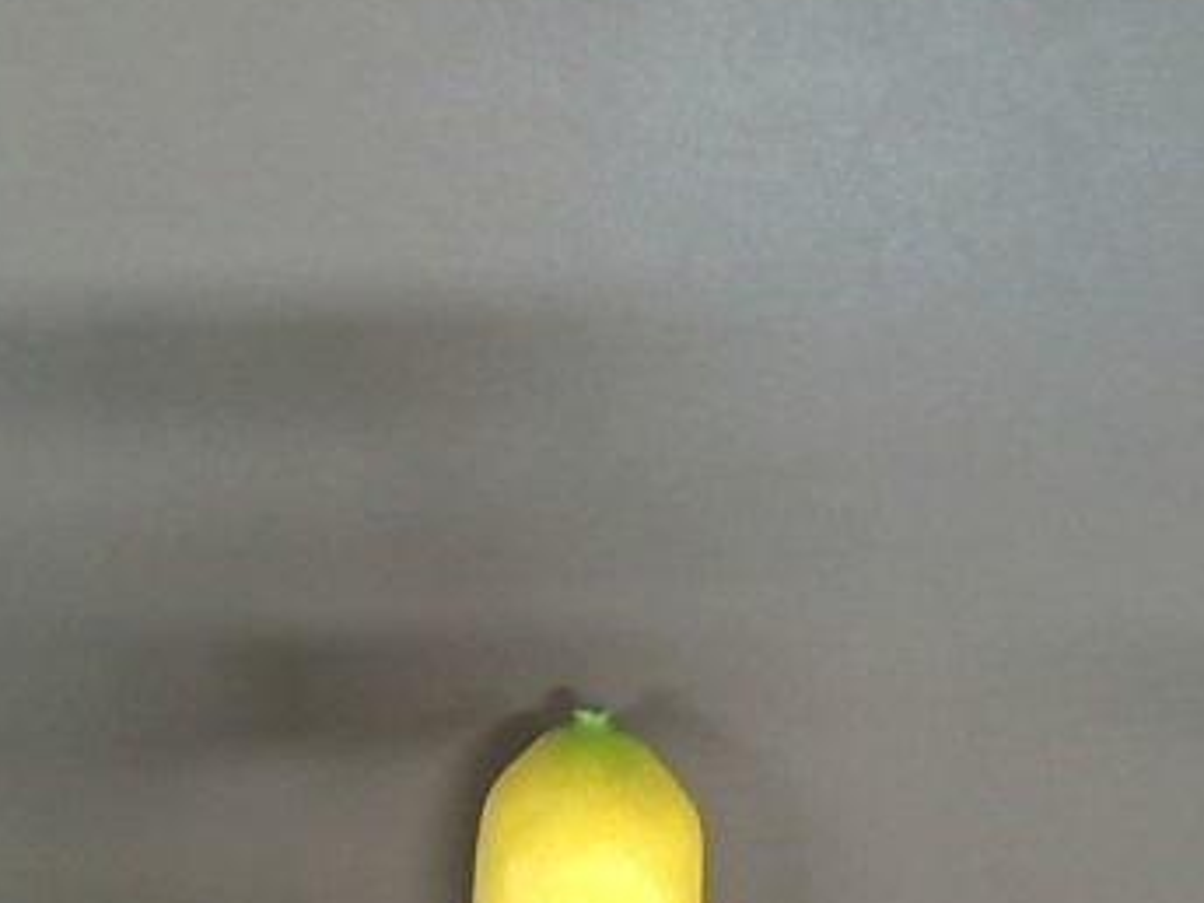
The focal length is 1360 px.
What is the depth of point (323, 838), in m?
0.37
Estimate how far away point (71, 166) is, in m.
0.34
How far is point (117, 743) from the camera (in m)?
0.37
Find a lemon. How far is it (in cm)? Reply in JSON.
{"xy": [593, 841], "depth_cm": 31.1}
